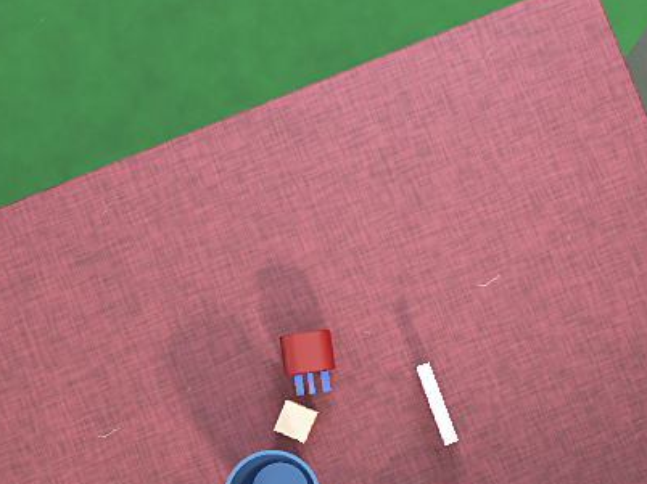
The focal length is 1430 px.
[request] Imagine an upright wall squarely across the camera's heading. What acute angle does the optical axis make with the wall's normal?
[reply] 84 degrees
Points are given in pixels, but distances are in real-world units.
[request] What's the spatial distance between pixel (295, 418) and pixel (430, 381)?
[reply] 116 millimeters
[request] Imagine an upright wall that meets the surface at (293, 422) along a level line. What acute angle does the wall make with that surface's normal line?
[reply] 0 degrees
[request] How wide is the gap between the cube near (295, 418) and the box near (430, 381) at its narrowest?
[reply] 90 millimeters
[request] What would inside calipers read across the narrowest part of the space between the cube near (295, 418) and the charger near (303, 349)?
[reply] 6 millimeters
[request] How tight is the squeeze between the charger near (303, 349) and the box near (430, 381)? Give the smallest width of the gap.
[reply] 67 millimeters
